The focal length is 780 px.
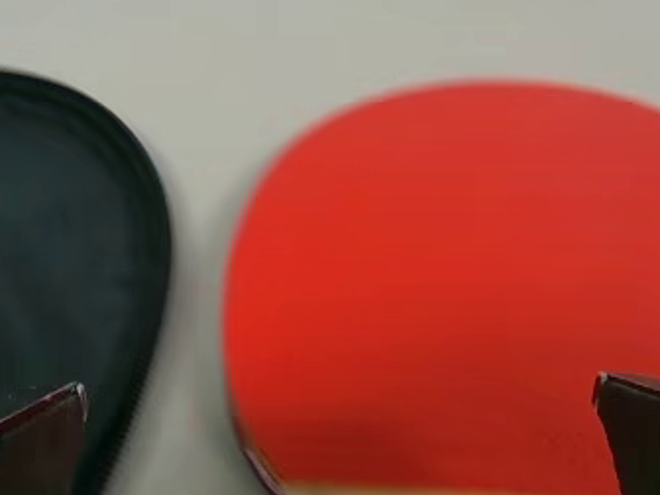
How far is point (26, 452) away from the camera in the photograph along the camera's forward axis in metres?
0.076

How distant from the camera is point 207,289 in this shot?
19.6 centimetres

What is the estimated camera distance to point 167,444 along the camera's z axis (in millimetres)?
165

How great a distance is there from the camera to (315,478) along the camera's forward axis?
15.3cm

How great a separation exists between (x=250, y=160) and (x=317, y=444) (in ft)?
0.337

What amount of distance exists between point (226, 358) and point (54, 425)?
0.085m

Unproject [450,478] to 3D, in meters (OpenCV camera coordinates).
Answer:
(0.024, 0.047, 0.156)

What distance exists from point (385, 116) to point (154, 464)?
0.421 ft

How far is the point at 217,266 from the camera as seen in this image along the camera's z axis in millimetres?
203

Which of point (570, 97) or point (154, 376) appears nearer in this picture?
point (154, 376)

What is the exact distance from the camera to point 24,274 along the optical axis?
0.636ft

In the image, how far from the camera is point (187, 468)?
16.1 centimetres

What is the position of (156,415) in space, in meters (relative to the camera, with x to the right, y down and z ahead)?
(-0.039, 0.038, 0.170)

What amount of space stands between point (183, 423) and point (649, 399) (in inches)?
4.13

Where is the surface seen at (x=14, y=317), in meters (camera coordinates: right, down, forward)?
(-0.078, 0.017, 0.184)

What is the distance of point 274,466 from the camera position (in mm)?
154

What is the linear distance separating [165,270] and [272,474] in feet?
0.210

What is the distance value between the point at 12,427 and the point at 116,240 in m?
0.131

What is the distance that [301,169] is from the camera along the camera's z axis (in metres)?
0.217
